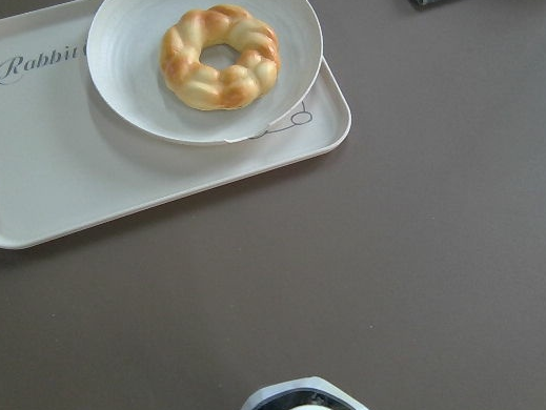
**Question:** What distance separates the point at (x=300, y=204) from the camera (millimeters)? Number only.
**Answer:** 388

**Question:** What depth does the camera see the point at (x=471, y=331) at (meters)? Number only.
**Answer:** 0.355

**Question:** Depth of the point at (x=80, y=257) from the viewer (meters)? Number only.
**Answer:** 0.367

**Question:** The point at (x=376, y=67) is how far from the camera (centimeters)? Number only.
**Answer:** 44.2

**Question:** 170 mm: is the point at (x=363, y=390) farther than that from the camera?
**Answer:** Yes.

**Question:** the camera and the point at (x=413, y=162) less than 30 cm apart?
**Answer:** No.

